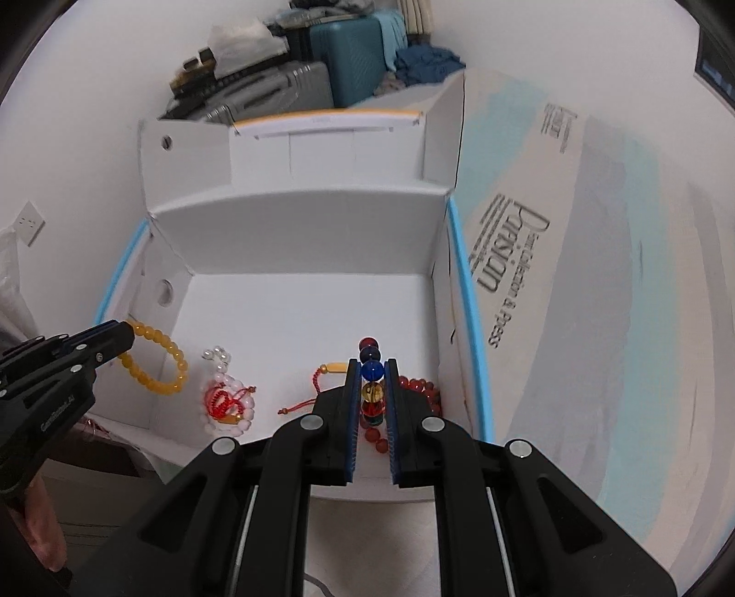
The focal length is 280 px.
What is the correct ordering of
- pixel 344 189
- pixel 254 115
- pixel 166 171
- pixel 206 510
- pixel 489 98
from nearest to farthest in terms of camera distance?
pixel 206 510
pixel 344 189
pixel 166 171
pixel 254 115
pixel 489 98

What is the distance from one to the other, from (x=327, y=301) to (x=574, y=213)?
17.57 inches

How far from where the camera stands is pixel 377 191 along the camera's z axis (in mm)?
237

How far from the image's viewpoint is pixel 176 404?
0.25 m

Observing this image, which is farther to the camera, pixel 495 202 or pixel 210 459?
pixel 495 202

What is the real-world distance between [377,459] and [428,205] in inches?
9.27

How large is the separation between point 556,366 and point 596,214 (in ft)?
1.14

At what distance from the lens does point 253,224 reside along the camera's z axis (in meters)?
0.27

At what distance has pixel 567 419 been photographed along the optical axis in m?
0.23

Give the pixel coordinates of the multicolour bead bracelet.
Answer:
(372,390)

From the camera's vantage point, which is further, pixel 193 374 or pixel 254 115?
pixel 254 115

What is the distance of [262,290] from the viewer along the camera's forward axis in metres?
0.33

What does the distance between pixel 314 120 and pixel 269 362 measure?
0.38 meters

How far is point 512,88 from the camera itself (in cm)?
64.3

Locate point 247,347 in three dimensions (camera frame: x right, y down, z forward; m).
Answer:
(-0.141, 0.053, 0.287)

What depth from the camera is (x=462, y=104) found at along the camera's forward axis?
194 mm

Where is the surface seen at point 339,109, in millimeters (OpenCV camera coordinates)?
(-107, -564, 701)

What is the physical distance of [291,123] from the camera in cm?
39.5
